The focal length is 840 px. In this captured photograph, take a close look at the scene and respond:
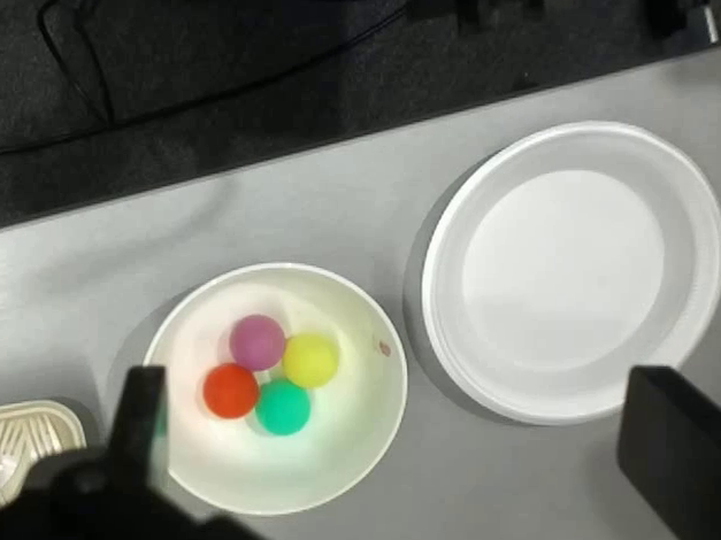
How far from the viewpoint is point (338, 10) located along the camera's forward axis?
1.349 meters

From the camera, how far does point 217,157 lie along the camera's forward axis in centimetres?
135.9

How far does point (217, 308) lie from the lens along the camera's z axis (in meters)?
0.587

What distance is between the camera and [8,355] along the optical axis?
578 millimetres

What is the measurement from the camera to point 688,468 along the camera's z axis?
145 mm

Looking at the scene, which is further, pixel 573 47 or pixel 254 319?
pixel 573 47

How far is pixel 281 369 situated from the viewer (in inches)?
24.22

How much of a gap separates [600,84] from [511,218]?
111mm

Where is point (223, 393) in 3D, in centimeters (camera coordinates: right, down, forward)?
(-9.8, 8.8, 59.3)

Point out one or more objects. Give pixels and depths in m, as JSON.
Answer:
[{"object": "white bowl", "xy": [339, 467], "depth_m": 0.604}]

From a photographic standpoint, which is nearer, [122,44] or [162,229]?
[162,229]

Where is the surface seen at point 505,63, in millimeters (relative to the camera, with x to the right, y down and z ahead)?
(231, -338, 1441)

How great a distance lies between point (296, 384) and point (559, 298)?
0.211m

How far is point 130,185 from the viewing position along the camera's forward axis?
4.402 ft

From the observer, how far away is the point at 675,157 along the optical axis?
0.621m

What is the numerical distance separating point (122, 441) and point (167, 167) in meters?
1.271

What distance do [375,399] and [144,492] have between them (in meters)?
0.506

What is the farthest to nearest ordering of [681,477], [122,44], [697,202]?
[122,44] → [697,202] → [681,477]
